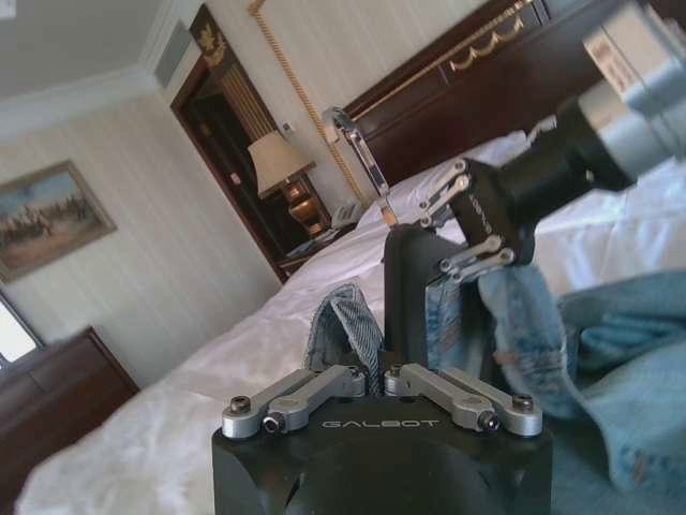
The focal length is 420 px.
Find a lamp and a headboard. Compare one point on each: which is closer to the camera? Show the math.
Lamp: pixel (282, 166), depth ≈ 272.3 cm
Headboard: pixel (501, 70), depth ≈ 184.3 cm
Comparison: 184.3 < 272.3
Closer: headboard
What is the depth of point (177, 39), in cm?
319.4
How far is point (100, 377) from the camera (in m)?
2.72
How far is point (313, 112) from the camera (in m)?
2.72
